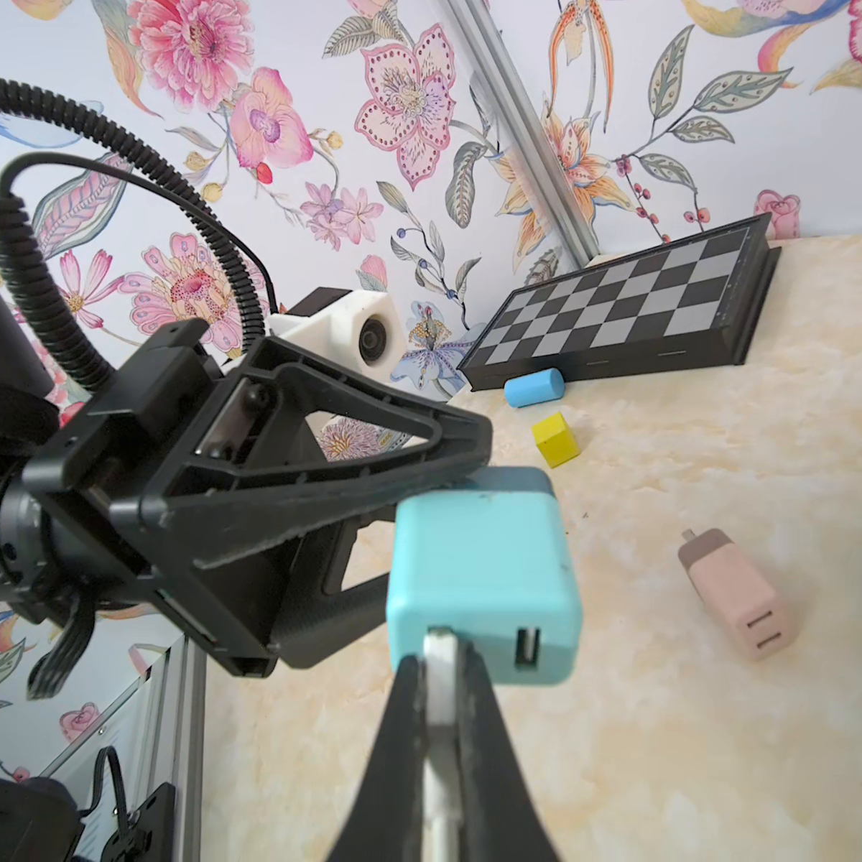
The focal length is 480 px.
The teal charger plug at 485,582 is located twenty-three millimetres from the end effector's fingertips.
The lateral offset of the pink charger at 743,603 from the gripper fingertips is one hundred forty-two millimetres to the right.
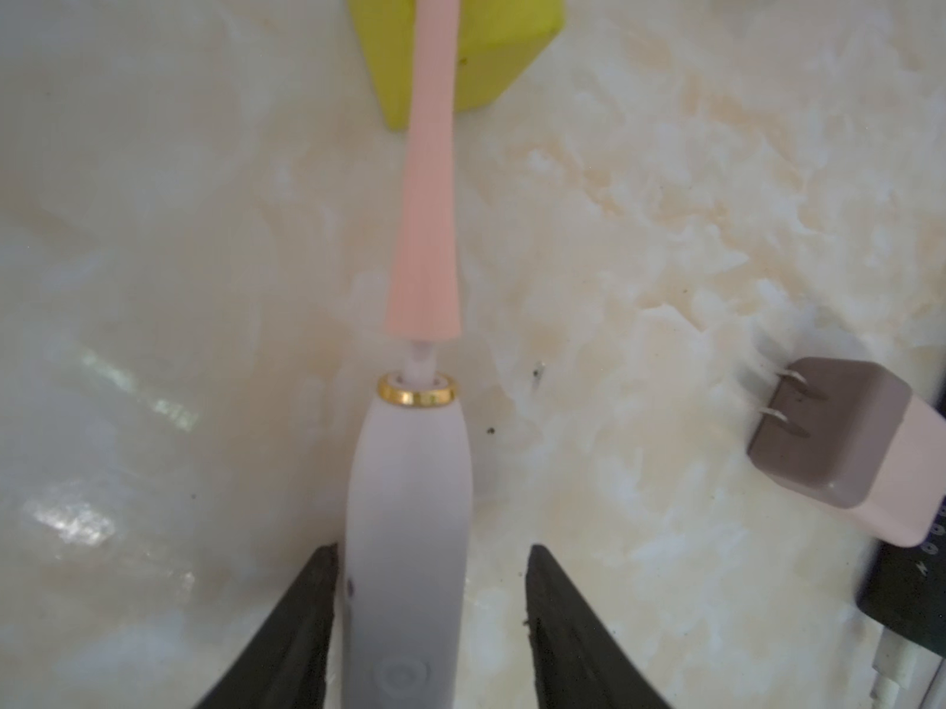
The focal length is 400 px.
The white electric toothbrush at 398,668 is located twenty-two millimetres from the end effector's fingertips.
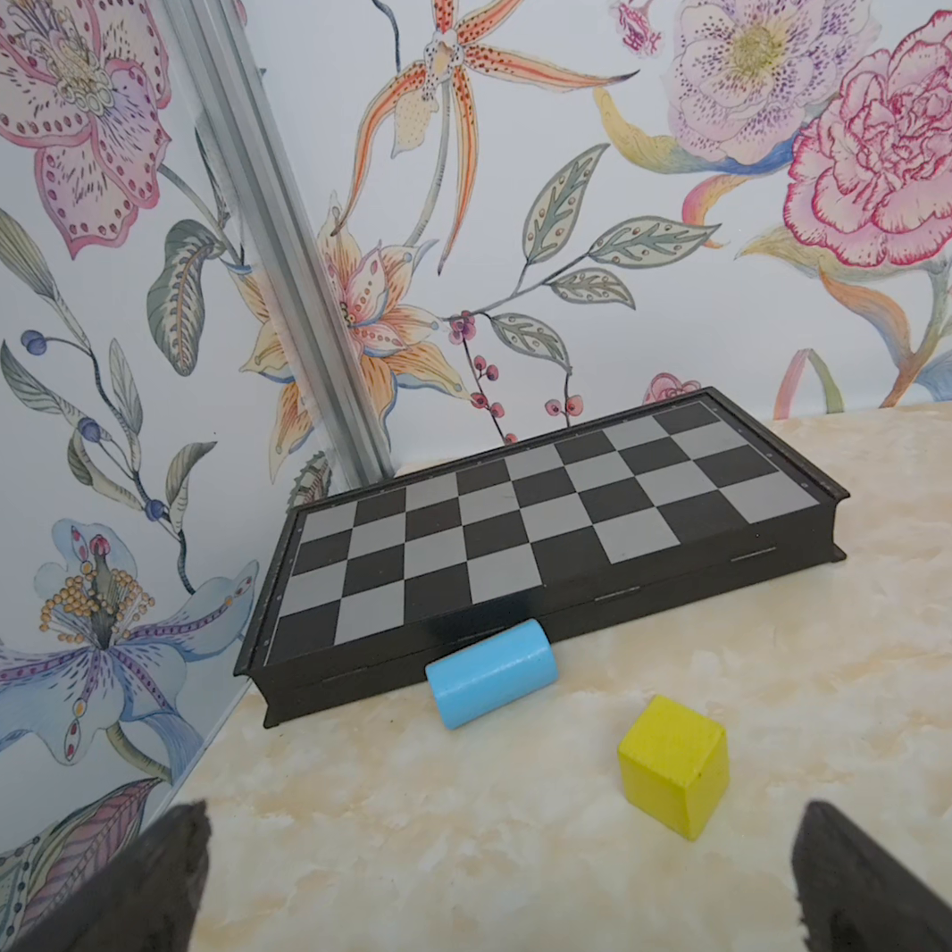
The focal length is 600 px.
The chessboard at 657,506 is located two hundred fifty-two millimetres from the end effector's fingertips.
